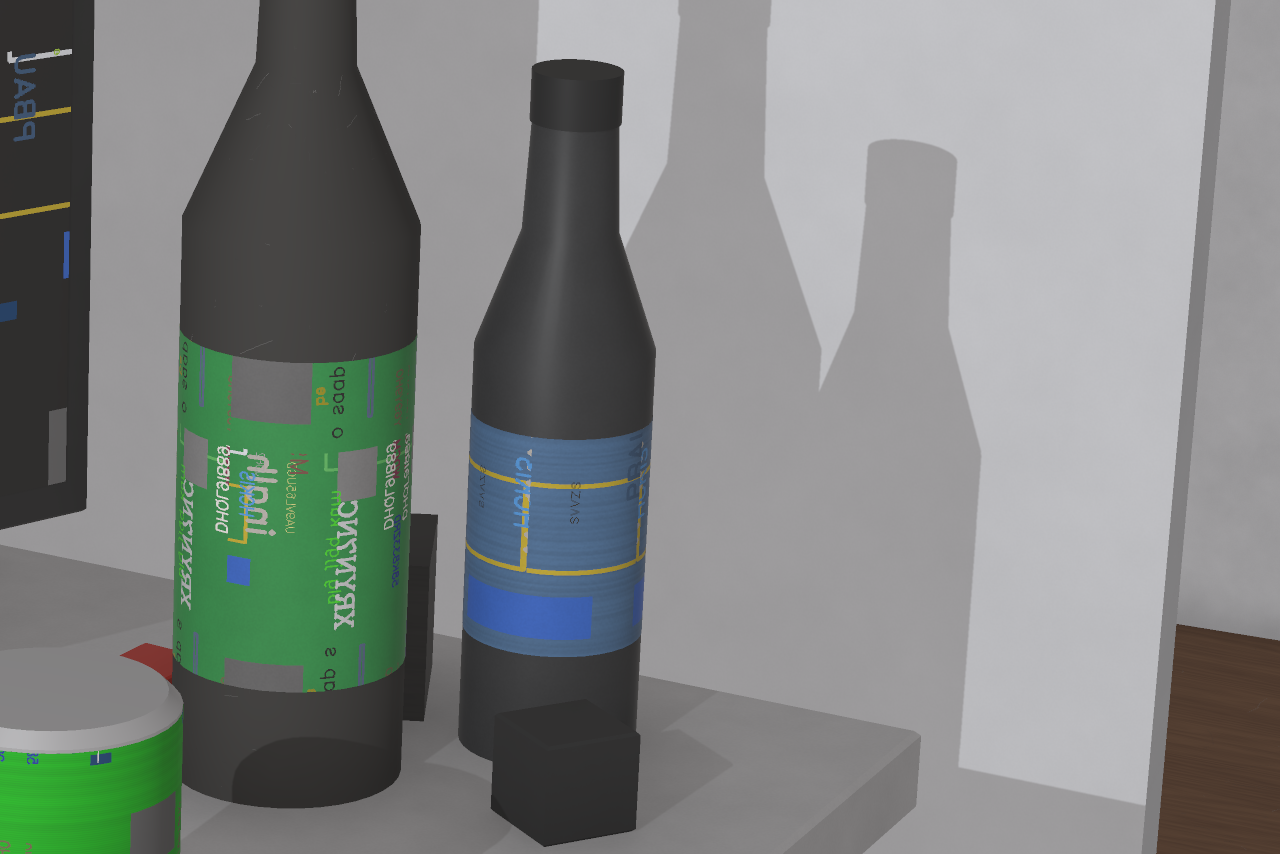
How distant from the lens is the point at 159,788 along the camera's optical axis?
51.89 inches

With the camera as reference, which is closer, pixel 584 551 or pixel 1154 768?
pixel 584 551

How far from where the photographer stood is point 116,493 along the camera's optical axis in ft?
6.696

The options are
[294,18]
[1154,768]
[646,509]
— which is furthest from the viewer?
[1154,768]

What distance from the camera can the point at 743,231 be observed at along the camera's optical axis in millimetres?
1887

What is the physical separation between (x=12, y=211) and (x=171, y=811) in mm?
250

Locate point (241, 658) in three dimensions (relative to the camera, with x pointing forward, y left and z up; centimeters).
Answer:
(153.1, 12.7, -7.4)

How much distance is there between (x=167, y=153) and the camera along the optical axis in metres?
1.987

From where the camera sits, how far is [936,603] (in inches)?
74.52

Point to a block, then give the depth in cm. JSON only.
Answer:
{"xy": [565, 772], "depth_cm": 151.9}

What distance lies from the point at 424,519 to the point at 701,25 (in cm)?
30.3

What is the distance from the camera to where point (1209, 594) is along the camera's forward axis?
3.832 metres

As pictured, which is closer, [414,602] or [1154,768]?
[414,602]

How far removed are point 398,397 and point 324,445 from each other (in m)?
0.031

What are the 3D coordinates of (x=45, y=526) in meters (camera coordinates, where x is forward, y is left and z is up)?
(2.060, 0.256, -0.043)

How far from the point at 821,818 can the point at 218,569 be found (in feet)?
0.701

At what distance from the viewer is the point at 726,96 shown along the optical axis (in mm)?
1875

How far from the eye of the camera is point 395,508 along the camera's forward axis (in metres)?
1.536
